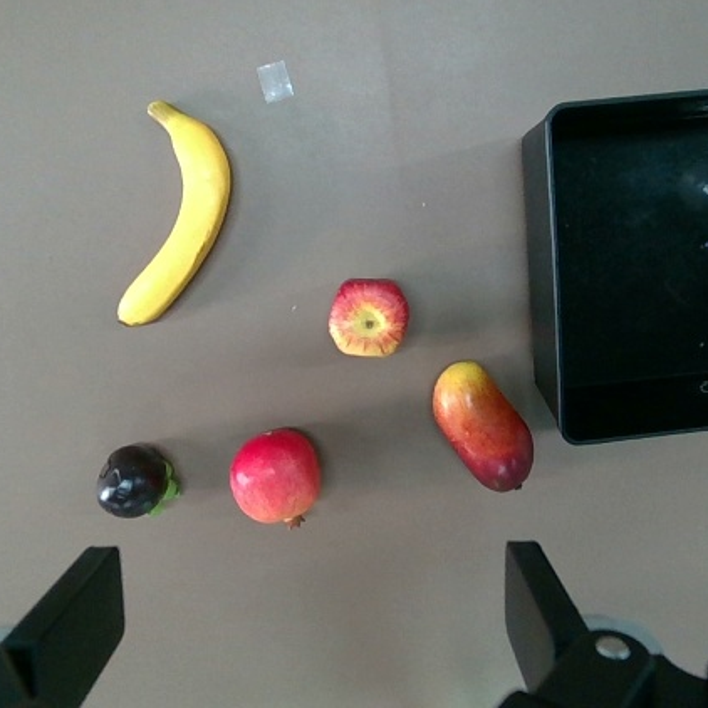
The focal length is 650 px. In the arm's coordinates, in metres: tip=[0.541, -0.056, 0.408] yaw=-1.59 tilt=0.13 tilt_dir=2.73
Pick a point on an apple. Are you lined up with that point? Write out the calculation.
Apple: pixel (369, 317)
Going straight down, the gripper lands at: (368, 298)
Error right in the image ≈ 0.001 m
Error up in the image ≈ -0.016 m
Image right, in the arm's axes = (cos(yaw), sin(yaw)) = (cos(-1.59), sin(-1.59)) = (-0.019, -1.000)
Image up, in the arm's axes = (-sin(yaw), cos(yaw)) = (1.000, -0.019)
Move = error right * image right + error up * image up = 0.001 * (-0.019, -1.000) + (-0.016) * (1.000, -0.019) = (-0.016, -0.001) m
New position = tip + move = (0.541, -0.056) + (-0.016, -0.001) = (0.525, -0.057) m
Distance to move = sqrt((-0.016)^2 + (-0.001)^2) = 0.016 m
Lined up (within 0.02 m)? 0.016 < 0.02, so yes
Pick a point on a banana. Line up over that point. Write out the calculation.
Banana: pixel (182, 218)
Going straight down, the gripper lands at: (368, 298)
Error right in the image ≈ -0.150 m
Error up in the image ≈ 0.063 m
Image right, in the arm's axes = (cos(yaw), sin(yaw)) = (cos(-1.59), sin(-1.59)) = (-0.019, -1.000)
Image up, in the arm's axes = (-sin(yaw), cos(yaw)) = (1.000, -0.019)
Move = error right * image right + error up * image up = -0.150 * (-0.019, -1.000) + 0.063 * (1.000, -0.019) = (0.066, 0.149) m
New position = tip + move = (0.541, -0.056) + (0.066, 0.149) = (0.607, 0.093) m
Distance to move = sqrt(0.066^2 + 0.149^2) = 0.163 m
Lined up before the move (within 0.02 m)? 0.163 >= 0.02, so no
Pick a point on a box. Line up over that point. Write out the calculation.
Box: pixel (547, 289)
Going straight down, the gripper lands at: (368, 298)
Error right in the image ≈ 0.136 m
Error up in the image ≈ 0.008 m
Image right, in the arm's axes = (cos(yaw), sin(yaw)) = (cos(-1.59), sin(-1.59)) = (-0.019, -1.000)
Image up, in the arm's axes = (-sin(yaw), cos(yaw)) = (1.000, -0.019)
Move = error right * image right + error up * image up = 0.136 * (-0.019, -1.000) + 0.008 * (1.000, -0.019) = (0.005, -0.136) m
New position = tip + move = (0.541, -0.056) + (0.005, -0.136) = (0.546, -0.192) m
Distance to move = sqrt(0.005^2 + (-0.136)^2) = 0.136 m
Lined up before the move (within 0.02 m)? 0.136 >= 0.02, so no
